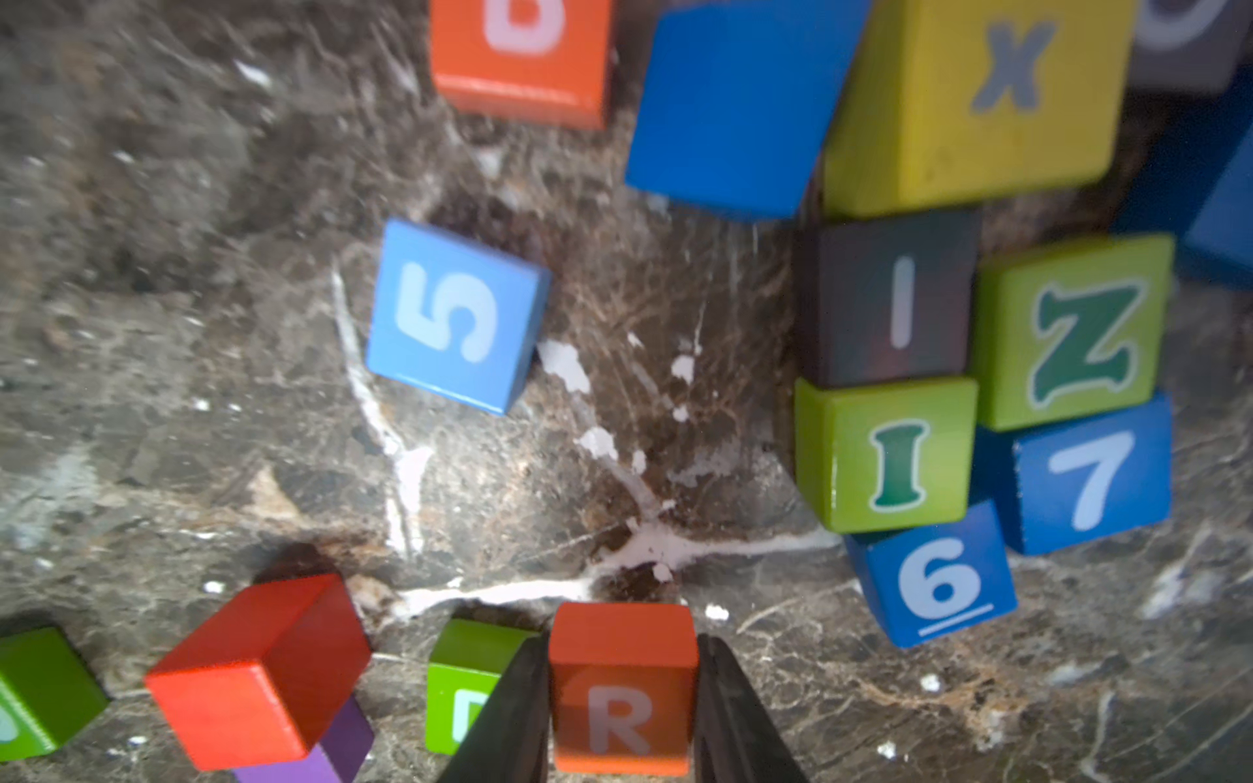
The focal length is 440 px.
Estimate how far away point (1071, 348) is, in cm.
7.8
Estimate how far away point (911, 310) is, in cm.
8.2
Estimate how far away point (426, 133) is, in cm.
9.2
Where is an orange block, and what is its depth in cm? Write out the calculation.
Pixel: (519, 55)
Endpoints: (431, 61), (607, 64)
Size in pixels = sqrt((607 - 431)**2 + (64 - 61)**2) = 176 px
Real size ~ 3.0 cm
Depth = focal length * real size / size in pixels = 440 * 3.0 / 176 = 7.5 cm
